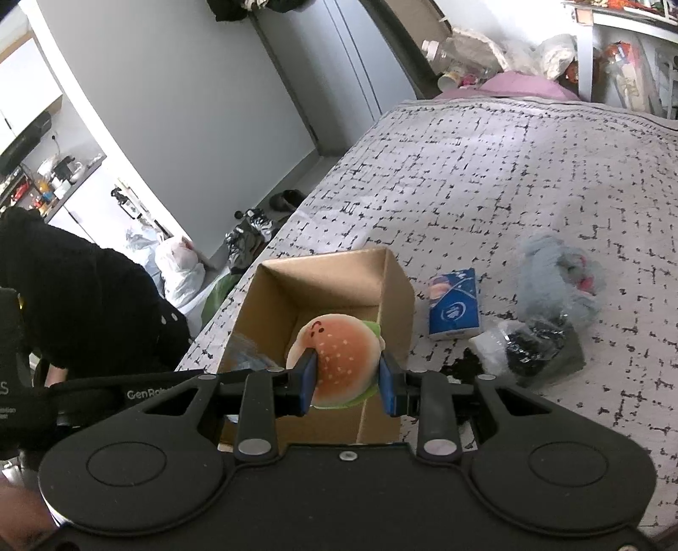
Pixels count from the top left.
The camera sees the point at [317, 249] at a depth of 47 centimetres.
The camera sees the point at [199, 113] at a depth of 114 centimetres.
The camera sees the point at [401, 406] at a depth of 9 centimetres.
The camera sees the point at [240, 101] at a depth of 127 centimetres.
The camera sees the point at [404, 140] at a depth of 57 centimetres.
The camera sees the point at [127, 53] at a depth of 77 centimetres.
